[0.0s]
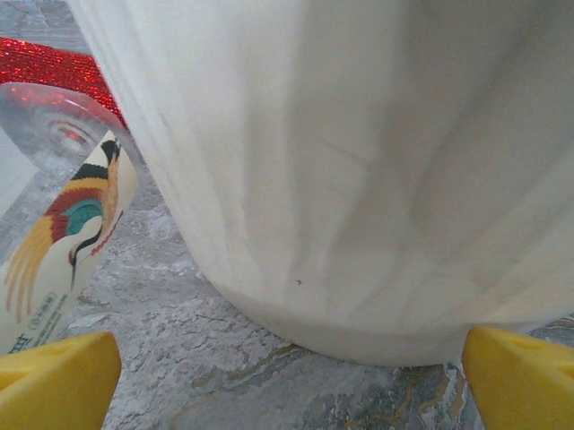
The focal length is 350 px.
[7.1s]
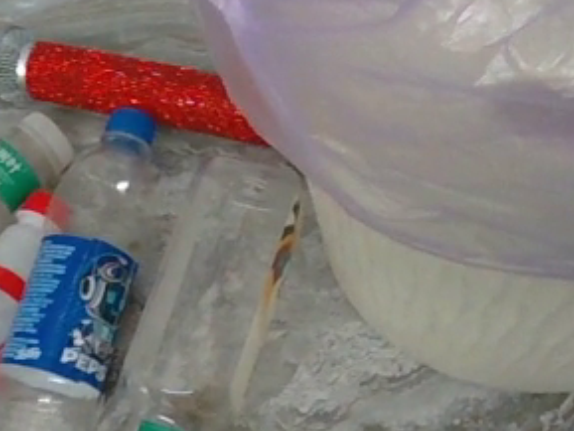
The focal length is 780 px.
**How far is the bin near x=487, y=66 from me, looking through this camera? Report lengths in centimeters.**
16.0 centimeters

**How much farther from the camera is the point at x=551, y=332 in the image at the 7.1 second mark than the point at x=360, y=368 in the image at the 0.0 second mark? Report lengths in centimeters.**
17.0 centimeters

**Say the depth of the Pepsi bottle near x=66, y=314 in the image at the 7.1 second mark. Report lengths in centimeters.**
39.1 centimeters

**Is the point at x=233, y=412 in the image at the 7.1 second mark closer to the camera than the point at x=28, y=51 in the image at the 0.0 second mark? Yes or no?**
no

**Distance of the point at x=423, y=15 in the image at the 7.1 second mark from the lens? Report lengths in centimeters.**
16.2 centimeters

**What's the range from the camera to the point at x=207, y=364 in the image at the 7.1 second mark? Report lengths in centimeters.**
42.5 centimeters

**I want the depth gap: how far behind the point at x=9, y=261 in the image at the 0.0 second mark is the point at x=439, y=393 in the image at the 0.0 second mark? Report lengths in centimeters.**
2.9 centimeters

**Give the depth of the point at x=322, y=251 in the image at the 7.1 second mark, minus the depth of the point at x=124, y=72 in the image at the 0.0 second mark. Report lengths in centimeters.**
39.2 centimeters

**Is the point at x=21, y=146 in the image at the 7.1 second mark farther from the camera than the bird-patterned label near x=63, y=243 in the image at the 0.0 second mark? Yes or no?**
yes

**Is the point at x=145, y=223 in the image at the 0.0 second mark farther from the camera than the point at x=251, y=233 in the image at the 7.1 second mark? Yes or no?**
no

